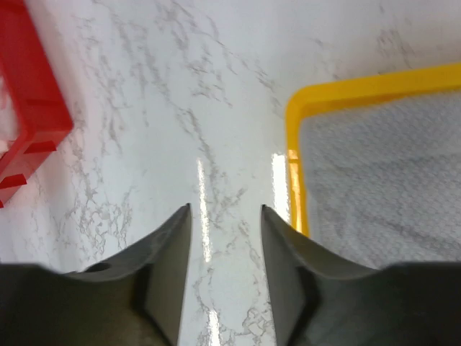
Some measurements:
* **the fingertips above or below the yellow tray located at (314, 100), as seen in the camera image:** below
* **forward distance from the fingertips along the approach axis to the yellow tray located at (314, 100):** 8 centimetres
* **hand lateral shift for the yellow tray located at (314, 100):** right by 6 centimetres
